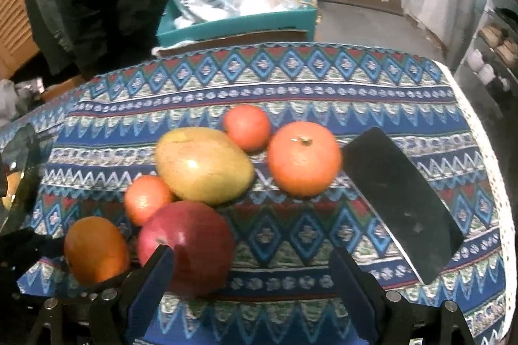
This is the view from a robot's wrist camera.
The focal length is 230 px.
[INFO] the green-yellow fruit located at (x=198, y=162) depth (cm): 15.4
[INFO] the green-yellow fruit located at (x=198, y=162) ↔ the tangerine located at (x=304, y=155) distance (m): 0.076
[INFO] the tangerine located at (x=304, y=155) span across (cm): 5.9
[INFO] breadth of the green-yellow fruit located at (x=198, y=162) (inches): 2.9
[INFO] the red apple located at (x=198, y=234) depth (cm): 13.6
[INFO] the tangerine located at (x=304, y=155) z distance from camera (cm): 16.2
